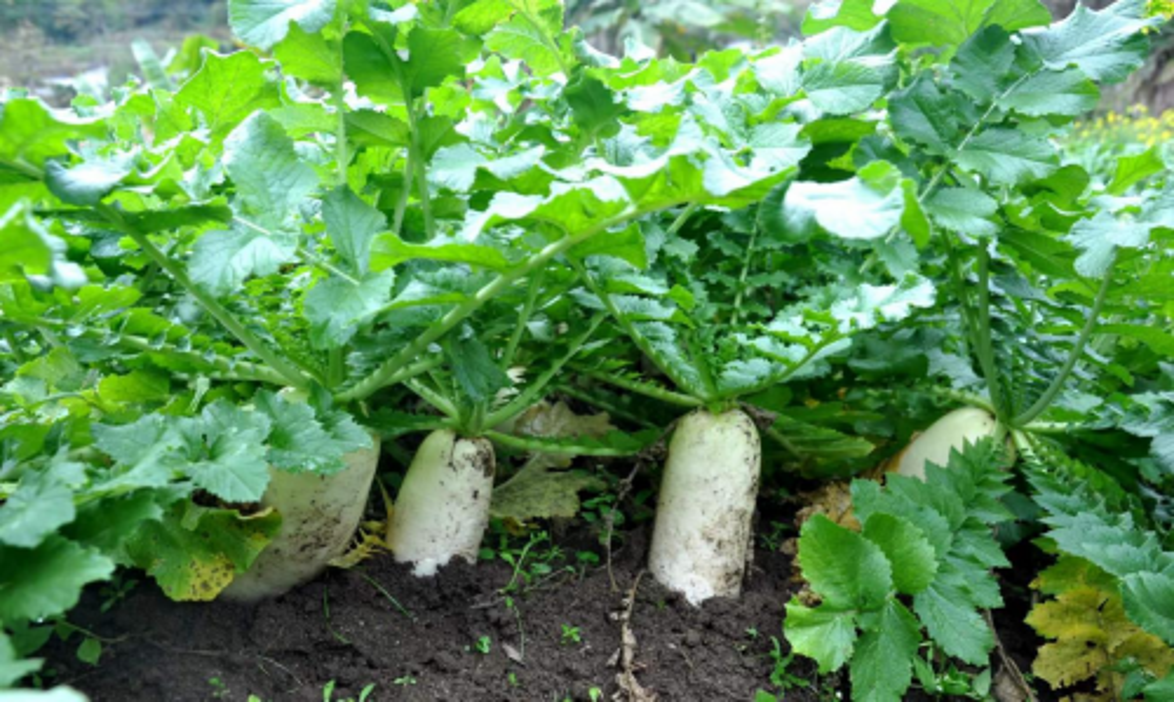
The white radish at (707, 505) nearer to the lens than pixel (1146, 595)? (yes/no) No.
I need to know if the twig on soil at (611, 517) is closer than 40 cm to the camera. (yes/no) No.
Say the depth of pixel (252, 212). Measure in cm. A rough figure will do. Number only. 87
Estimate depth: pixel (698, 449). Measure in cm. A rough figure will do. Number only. 101
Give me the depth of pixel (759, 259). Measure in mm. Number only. 1074
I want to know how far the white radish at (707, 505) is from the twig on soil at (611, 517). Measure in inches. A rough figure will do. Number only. 3
